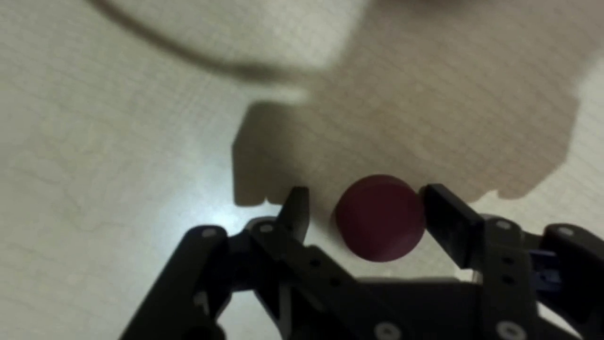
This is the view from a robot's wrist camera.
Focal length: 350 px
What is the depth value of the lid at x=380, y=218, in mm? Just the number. 156
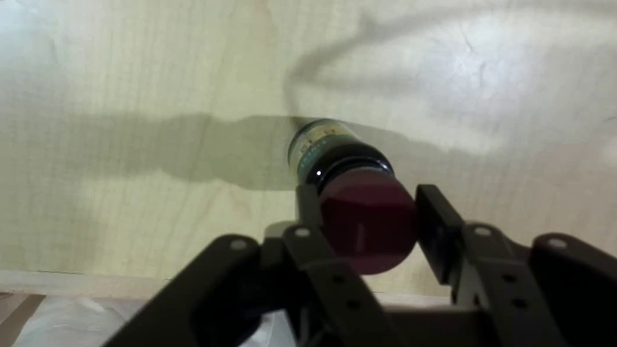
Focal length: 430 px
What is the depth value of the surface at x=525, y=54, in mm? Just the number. 276
